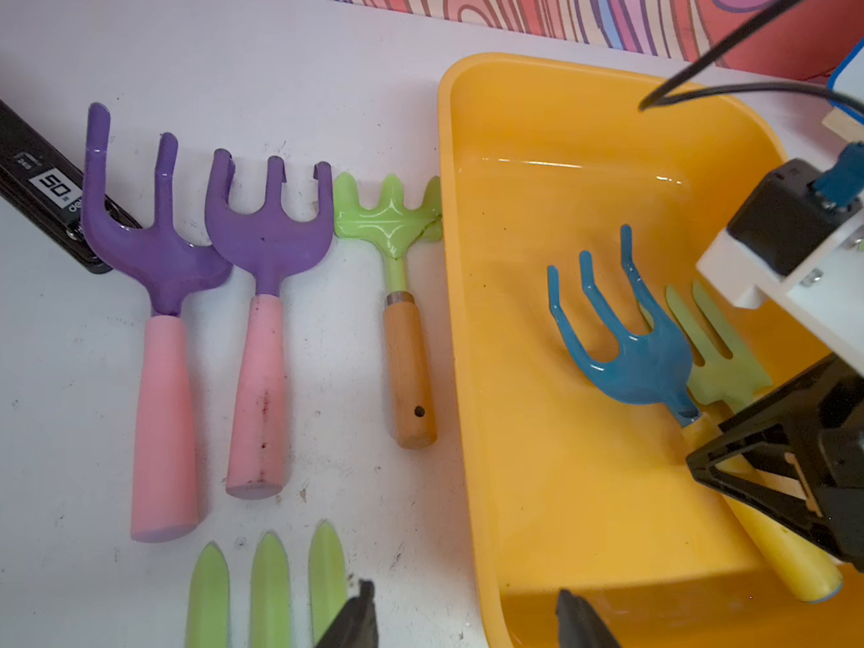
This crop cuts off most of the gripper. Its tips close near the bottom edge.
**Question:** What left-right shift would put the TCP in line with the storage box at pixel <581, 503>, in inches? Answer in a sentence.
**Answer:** In the left-right direction, the storage box at pixel <581, 503> is displaced from the claw by 2.7 inches to the right.

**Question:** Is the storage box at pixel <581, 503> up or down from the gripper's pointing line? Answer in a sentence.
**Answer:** In the gripper frame, pointing straight at the storage box at pixel <581, 503> requires the gripper to move down.

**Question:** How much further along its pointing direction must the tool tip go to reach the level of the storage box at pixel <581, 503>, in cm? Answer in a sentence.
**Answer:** Only counting the approach direction, the storage box at pixel <581, 503> is forward of the fingertip plane by 13.1 centimeters.

